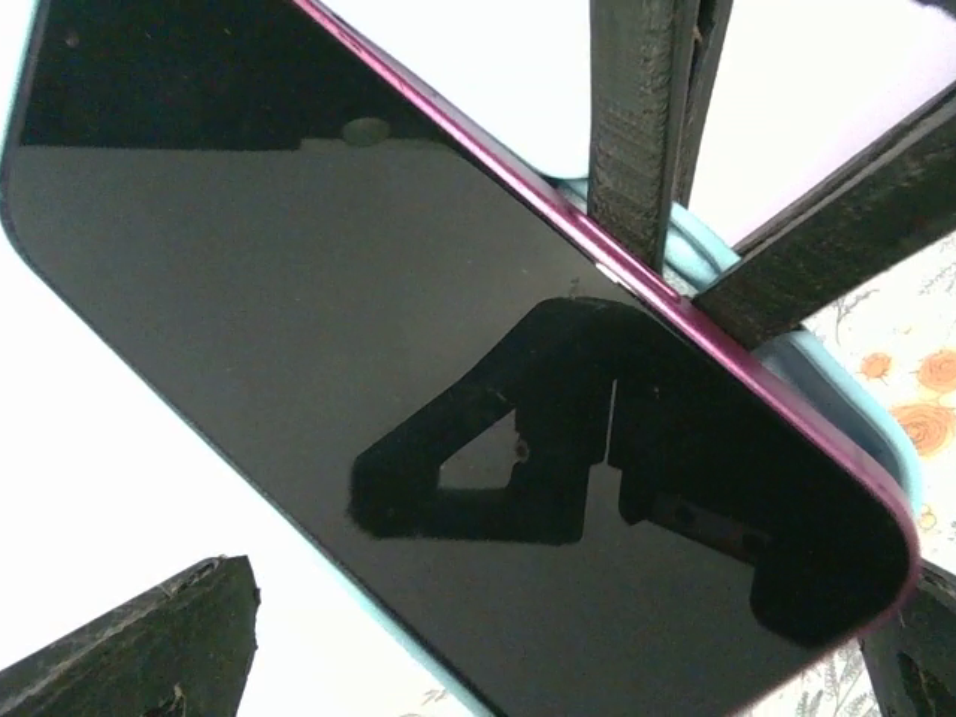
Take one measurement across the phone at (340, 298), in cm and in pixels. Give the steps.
Physical size ≈ 14.6 cm
Opposite edges: (31, 34), (785, 679)
Apparent size = √((785 − 31)² + (679 − 34)²) = 992 px
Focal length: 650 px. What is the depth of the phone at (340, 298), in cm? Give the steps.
Distance from the camera = focal length × physical size ÷ apparent size = 650 × 14.6 ÷ 992 = 9.6 cm
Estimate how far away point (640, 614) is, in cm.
9.2
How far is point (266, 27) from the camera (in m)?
0.084
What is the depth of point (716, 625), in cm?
8.7
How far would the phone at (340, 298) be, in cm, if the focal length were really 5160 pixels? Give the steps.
Distance from the camera = focal length × physical size ÷ apparent size = 5160 × 14.6 ÷ 992 = 75.9 cm
